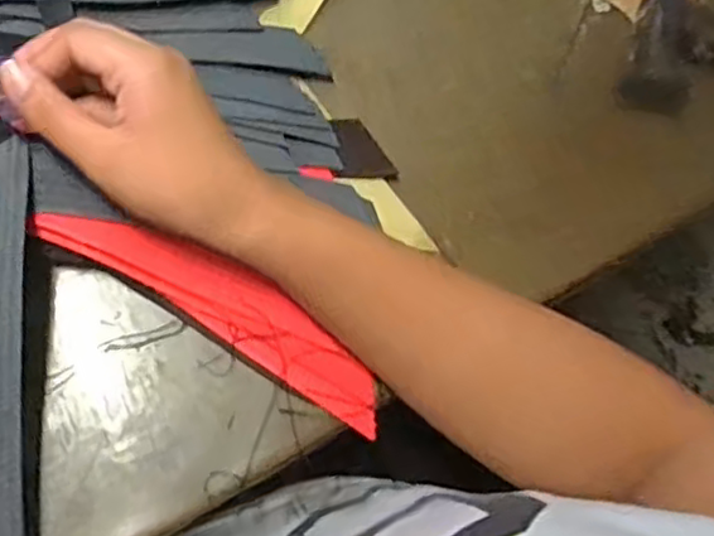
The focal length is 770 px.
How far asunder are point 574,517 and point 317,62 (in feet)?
0.808

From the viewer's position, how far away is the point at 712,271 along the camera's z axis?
74.0cm

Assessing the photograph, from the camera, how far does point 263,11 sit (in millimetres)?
413

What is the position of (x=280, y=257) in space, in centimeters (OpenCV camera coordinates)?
(-3.3, -0.6, 31.8)

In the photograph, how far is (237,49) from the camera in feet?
1.318

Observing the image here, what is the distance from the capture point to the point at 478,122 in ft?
1.415

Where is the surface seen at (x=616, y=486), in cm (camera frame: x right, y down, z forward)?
(9.0, 7.5, 33.0)

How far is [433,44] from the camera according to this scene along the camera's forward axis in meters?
0.431

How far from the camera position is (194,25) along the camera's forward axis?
395 mm

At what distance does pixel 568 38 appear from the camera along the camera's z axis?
1.490 feet

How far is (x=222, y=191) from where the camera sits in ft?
1.008

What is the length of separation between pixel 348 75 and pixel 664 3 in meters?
0.181

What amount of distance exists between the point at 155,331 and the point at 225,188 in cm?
10.1

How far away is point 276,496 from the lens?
432mm

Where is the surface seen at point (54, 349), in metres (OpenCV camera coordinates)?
(-0.145, 0.039, 0.361)
